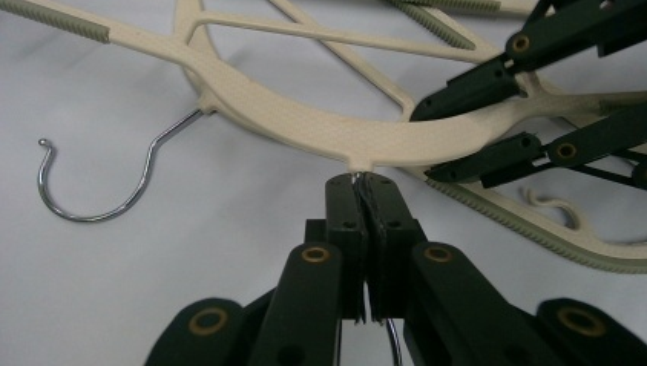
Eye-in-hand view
Question: Estimate, in the real 3D scene, the distance from pixel (132, 291) to pixel (396, 293). Don't use digits.
Answer: One hundred eleven millimetres.

Question: Which is the more faraway one, pixel (396, 293) or pixel (132, 291)?
Answer: Pixel (132, 291).

Question: What's the length of the vector from pixel (132, 328) to pixel (572, 222)? Don't use digits.
Answer: One hundred ninety millimetres.

Question: Depth order question: does pixel (382, 213) come after pixel (167, 124) going away from the camera?
Answer: Nope.

Question: How far is pixel (167, 124) away from pixel (318, 189)? Don't use digits.
Answer: Seventy-seven millimetres.

